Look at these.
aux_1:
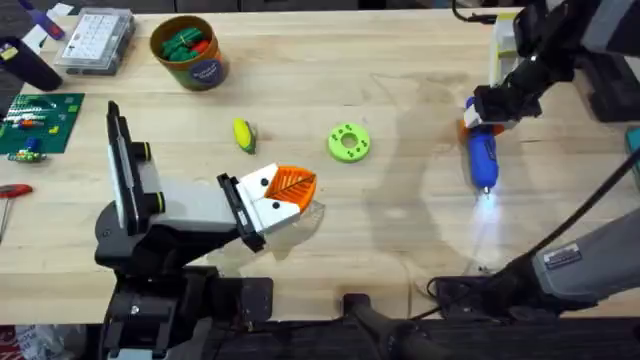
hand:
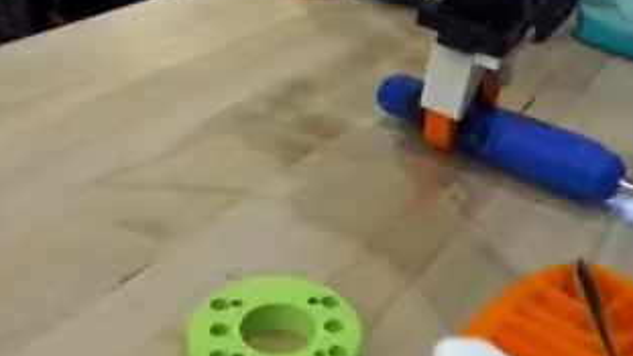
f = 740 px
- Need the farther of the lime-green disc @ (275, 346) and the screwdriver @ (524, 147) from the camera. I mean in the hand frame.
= screwdriver
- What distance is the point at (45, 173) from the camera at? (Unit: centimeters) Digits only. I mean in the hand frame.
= 53.4
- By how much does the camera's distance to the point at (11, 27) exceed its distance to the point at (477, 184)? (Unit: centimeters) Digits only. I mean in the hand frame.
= 218.7
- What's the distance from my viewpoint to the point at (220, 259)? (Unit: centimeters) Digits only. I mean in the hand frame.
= 46.0
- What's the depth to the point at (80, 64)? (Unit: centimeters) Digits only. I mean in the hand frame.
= 69.9
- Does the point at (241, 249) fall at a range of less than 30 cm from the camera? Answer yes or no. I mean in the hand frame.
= No
